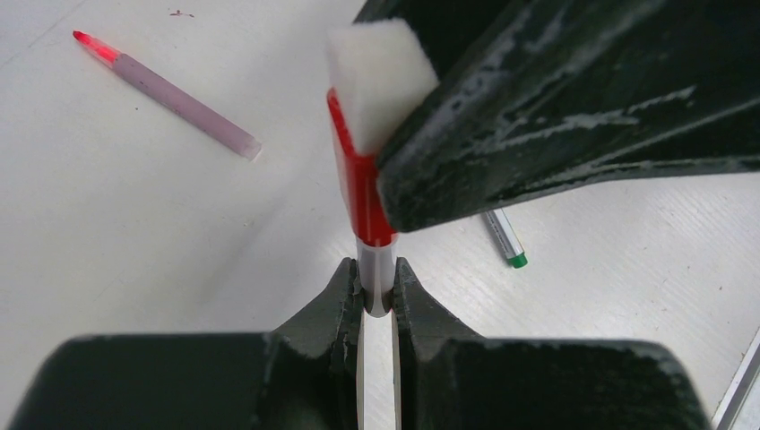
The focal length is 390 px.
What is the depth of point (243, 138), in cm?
20.4
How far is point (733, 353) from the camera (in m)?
0.261
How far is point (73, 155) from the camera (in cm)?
19.1
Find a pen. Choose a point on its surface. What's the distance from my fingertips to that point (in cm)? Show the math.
Where the fingertips would meet: pixel (381, 266), depth ≈ 14.9 cm
Pen: pixel (130, 71), depth ≈ 19.2 cm
Forward = object depth − fingertip depth = 19.2 − 14.9 = 4.3 cm
Right of the fingertips ≈ -12.6 cm
Down from the fingertips ≈ -9.2 cm
Straight-line distance = √(forward² + right² + down²) = √(4.3² + (-12.6)² + (-9.2)²) = 16.2 cm
